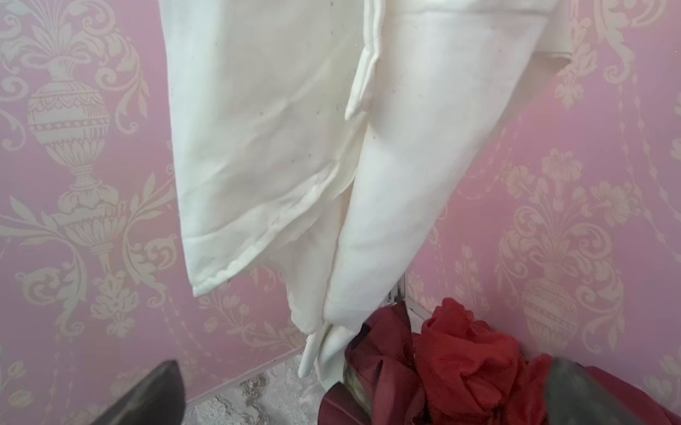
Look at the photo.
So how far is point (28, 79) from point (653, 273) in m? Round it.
0.73 m.
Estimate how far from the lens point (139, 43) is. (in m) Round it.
0.47 m.
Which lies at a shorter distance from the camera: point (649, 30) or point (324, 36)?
Point (324, 36).
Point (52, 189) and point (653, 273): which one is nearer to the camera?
Point (653, 273).
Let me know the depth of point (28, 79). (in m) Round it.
0.43 m.
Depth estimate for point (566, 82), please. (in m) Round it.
0.41 m.
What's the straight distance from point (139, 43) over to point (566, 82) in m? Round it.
0.54 m.
